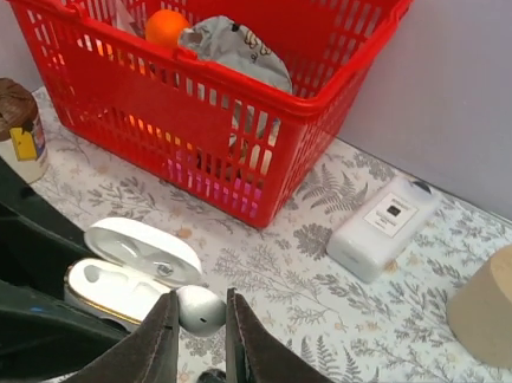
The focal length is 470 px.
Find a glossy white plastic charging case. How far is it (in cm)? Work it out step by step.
Position in the image: (142, 263)
Edge pixels: (112, 319), (155, 229)
Size in the image = √((155 - 112)² + (319 - 229)²) = 100 px
Actual size ≈ 4.2 cm
Depth = focal length × actual size / size in the image = 470 × 4.2 / 100 = 19.7 cm
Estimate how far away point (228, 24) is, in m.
0.618
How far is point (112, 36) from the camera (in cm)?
50.0
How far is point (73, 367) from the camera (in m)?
0.209
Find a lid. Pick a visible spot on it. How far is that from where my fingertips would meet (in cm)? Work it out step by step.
Where the fingertips would meet: pixel (203, 303), depth ≈ 14.9 cm
Lid: pixel (124, 241), depth ≈ 19.6 cm
Forward = object depth - fingertip depth = 19.6 - 14.9 = 4.7 cm
Right of the fingertips ≈ -3.3 cm
Down from the fingertips ≈ -2.0 cm
Total distance = √(forward² + right² + down²) = √(4.7² + (-3.3)² + (-2.0)²) = 6.1 cm
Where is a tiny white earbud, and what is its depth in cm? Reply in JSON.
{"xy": [202, 309], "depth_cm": 14.8}
